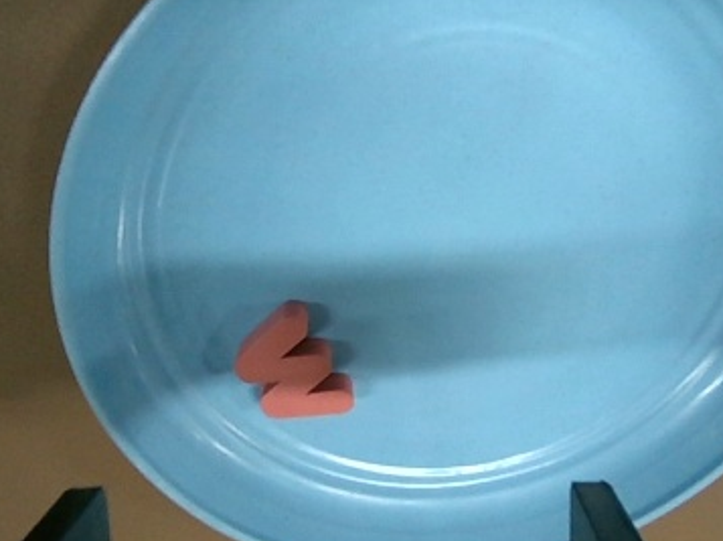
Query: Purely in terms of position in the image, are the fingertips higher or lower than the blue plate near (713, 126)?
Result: lower
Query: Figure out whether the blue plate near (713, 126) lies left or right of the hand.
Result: right
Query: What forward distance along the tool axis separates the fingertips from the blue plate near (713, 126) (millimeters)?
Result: 40 mm
